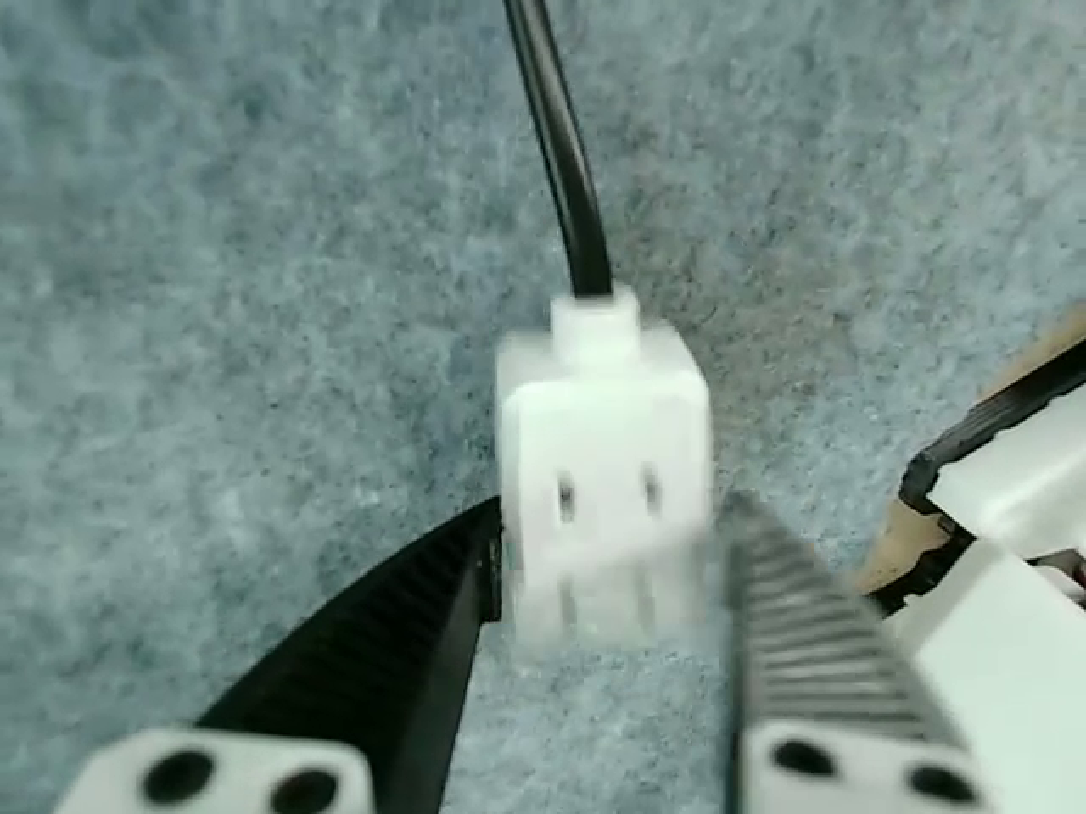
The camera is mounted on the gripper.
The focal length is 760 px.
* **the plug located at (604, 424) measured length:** 5.2 cm
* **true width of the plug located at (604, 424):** 3.1 cm
